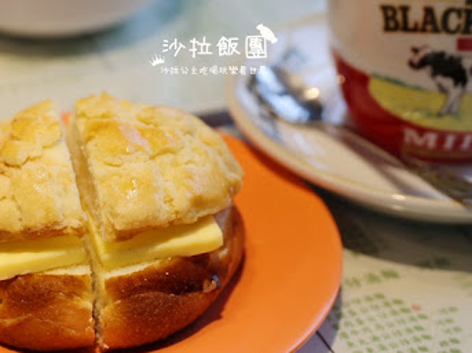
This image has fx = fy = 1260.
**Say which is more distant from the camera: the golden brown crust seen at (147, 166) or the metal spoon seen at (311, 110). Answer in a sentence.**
I'd go with the metal spoon.

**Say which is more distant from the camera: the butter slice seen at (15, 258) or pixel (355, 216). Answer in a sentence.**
I'd go with pixel (355, 216).

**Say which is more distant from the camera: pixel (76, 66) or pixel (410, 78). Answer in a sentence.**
I'd go with pixel (76, 66).

